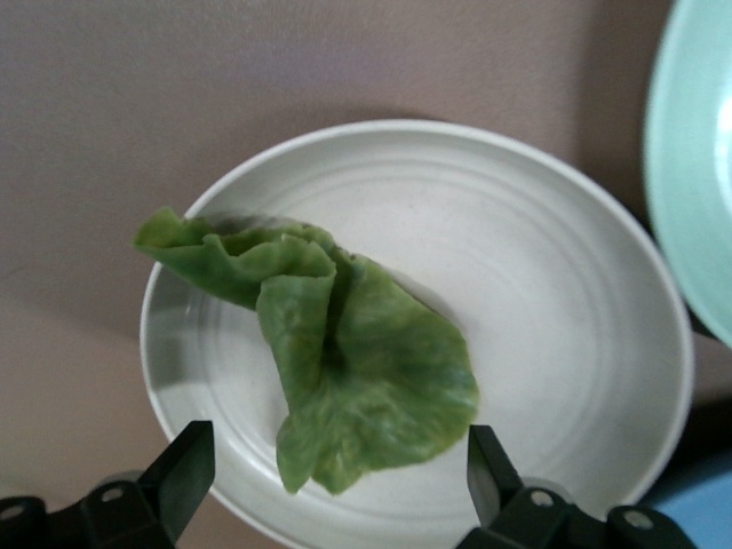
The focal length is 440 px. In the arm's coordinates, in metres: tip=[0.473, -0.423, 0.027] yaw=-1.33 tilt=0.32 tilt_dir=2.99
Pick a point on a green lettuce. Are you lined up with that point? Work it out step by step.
Green lettuce: at (380, 388)
Where the gripper would land: (347, 422)
Offset right in the image ≈ 0.013 m
Offset up in the image ≈ 0.015 m
Image right, in the arm's axes = (cos(yaw), sin(yaw)) = (cos(-1.33), sin(-1.33)) = (0.238, -0.971)
Image up, in the arm's axes = (-sin(yaw), cos(yaw)) = (0.971, 0.238)
Move = offset right × image right + offset up × image up = 0.013 × (0.238, -0.971) + 0.015 × (0.971, 0.238) = (0.018, -0.009) m
Goal = tip + move = (0.473, -0.423) + (0.018, -0.009) = (0.491, -0.432) m
Length of the move = √(0.018² + (-0.009)²) = 0.02012 m
Lined up (within 0.02 m)? 0.02012 ≥ 0.02, so no
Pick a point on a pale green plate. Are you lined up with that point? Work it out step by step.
Pale green plate: at (690, 108)
Where the gripper would land: (347, 422)
Offset right in the image ≈ 0.101 m
Offset up in the image ≈ 0.115 m
Image right, in the arm's axes = (cos(yaw), sin(yaw)) = (cos(-1.33), sin(-1.33)) = (0.238, -0.971)
Image up, in the arm's axes = (-sin(yaw), cos(yaw)) = (0.971, 0.238)
Move = offset right × image right + offset up × image up = 0.101 × (0.238, -0.971) + 0.115 × (0.971, 0.238) = (0.136, -0.071) m
Goal = tip + move = (0.473, -0.423) + (0.136, -0.071) = (0.609, -0.494) m
Length of the move = √(0.136² + (-0.071)²) = 0.153 m
Lined up (within 0.02 m)? 0.153 ≥ 0.02, so no
